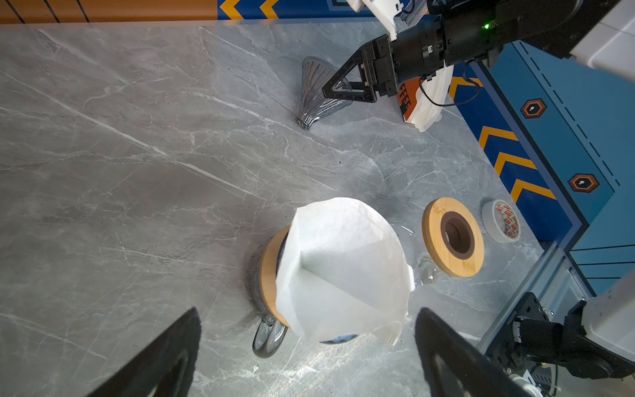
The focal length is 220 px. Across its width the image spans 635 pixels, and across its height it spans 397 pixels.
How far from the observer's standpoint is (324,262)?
226mm

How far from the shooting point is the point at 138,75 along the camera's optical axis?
333 mm

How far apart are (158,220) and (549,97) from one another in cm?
83.4

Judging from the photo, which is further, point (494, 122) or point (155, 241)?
point (494, 122)

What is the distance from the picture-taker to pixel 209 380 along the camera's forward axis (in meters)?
0.257

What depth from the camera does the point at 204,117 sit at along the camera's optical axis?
350 millimetres

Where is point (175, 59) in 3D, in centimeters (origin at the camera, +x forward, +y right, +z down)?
(36.2, -21.8, -20.4)

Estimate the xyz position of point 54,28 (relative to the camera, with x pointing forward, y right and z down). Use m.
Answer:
(0.313, -0.360, -0.219)

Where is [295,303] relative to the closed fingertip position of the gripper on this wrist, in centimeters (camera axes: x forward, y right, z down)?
(7.6, -1.0, 2.7)

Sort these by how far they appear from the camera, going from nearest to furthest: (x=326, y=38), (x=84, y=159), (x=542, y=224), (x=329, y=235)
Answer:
1. (x=329, y=235)
2. (x=84, y=159)
3. (x=326, y=38)
4. (x=542, y=224)

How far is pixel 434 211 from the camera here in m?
0.296

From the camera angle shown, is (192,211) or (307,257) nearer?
(307,257)

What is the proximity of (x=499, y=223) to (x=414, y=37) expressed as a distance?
0.448 m

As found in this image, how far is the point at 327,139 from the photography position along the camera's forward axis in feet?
1.391

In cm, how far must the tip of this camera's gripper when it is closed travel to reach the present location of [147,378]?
5.5

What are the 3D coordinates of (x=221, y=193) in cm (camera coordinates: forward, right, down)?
(32.5, -12.8, -0.1)

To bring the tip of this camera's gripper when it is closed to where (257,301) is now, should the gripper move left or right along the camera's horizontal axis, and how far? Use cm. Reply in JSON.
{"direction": "left", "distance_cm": 6.9}

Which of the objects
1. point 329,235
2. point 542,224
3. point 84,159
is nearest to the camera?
point 329,235

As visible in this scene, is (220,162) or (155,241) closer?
(155,241)

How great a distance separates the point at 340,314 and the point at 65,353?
282 millimetres

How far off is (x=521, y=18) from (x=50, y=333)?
0.545 metres

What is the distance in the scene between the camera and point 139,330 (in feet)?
0.815

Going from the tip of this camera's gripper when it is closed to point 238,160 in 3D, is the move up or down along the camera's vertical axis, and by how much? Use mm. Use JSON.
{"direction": "up", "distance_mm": 100}

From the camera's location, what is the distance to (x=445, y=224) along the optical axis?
295mm

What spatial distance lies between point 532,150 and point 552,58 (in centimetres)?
19.7

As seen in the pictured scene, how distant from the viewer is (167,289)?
0.268 metres

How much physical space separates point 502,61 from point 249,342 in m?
0.809
